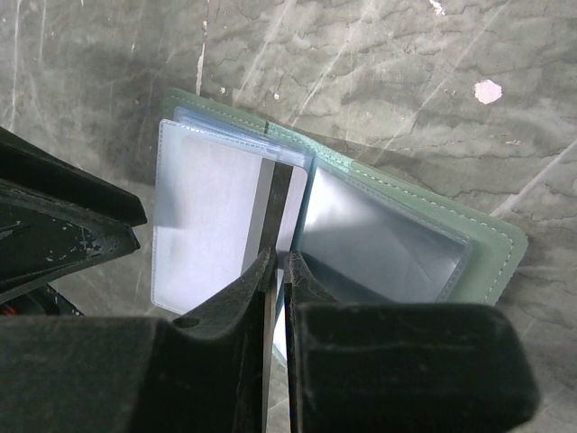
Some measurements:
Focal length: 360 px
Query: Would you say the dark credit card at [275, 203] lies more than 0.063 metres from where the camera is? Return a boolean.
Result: true
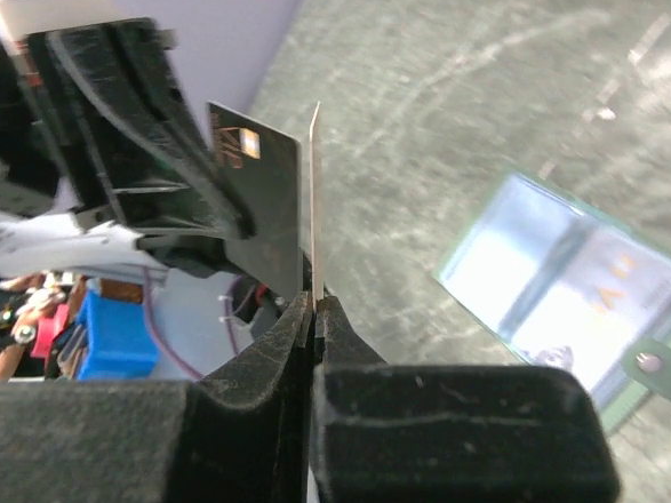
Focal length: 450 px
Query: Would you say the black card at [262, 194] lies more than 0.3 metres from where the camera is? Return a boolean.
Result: false
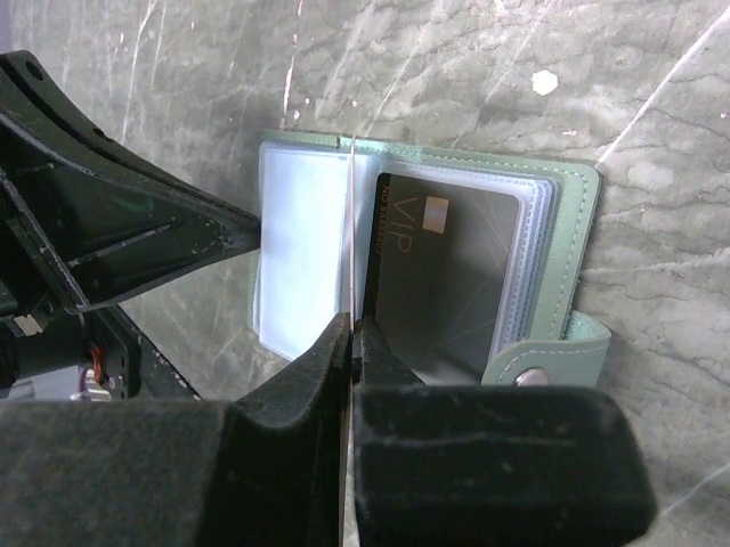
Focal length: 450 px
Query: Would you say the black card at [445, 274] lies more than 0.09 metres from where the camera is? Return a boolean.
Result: true
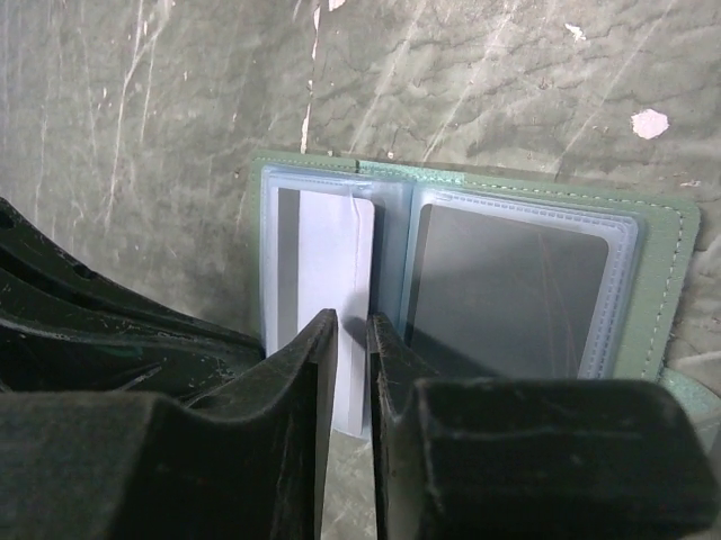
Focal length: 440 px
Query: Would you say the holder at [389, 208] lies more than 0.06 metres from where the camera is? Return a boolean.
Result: true
